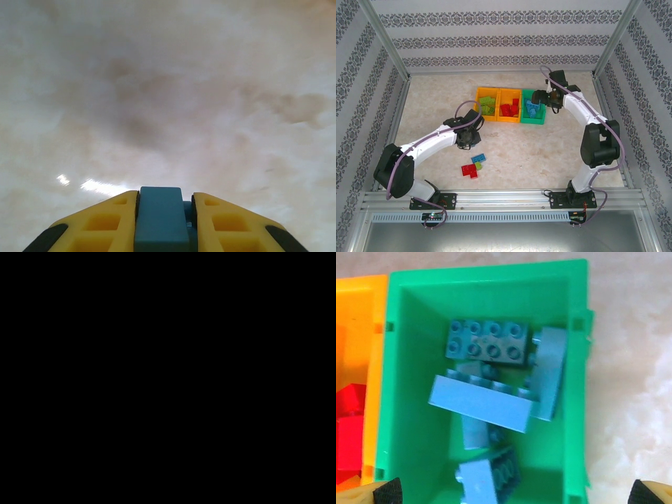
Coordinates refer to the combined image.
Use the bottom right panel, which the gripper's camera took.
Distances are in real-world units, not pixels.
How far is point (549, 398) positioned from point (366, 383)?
0.594ft

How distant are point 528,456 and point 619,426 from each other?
73 mm

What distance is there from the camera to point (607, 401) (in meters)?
0.203

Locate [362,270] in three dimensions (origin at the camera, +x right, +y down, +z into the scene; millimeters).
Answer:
(-142, -107, 280)

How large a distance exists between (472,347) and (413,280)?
0.065 m

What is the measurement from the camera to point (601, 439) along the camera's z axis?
7.93 inches

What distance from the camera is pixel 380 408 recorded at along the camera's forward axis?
0.164 metres

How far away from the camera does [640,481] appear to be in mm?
85

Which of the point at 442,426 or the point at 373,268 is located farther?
the point at 373,268

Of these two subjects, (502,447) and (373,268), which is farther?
(373,268)

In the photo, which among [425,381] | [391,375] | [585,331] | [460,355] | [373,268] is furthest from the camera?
[373,268]

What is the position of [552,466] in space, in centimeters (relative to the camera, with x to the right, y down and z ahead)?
(3.8, 6.9, 20.6)

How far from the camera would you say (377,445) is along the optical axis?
0.161 meters

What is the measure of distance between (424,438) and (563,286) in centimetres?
13.7

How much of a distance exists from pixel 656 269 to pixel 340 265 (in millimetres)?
298

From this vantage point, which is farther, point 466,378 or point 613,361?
point 613,361

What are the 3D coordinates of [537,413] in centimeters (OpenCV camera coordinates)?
(2.2, 2.4, 18.1)

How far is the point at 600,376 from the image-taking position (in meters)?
0.207

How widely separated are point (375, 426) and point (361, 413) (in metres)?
0.061

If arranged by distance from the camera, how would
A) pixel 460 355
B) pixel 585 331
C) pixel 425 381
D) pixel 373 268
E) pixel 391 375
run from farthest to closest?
pixel 373 268 → pixel 460 355 → pixel 425 381 → pixel 391 375 → pixel 585 331

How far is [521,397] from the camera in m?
0.155

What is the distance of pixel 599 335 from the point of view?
0.689ft

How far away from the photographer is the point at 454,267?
0.251 meters
